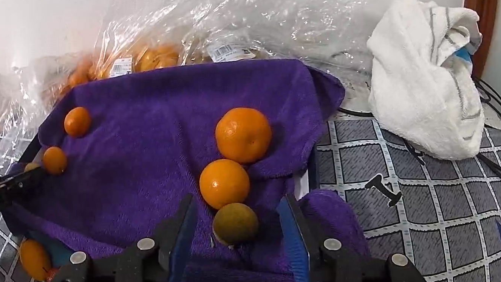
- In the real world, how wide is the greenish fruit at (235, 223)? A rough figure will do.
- 0.03 m or so.
